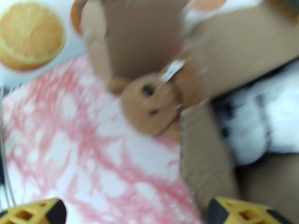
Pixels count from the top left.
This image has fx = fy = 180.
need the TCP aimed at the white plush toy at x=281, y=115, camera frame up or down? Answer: Up.
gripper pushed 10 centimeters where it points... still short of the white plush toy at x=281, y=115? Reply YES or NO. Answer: NO.
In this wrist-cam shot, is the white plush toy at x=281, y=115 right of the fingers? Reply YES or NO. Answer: YES.
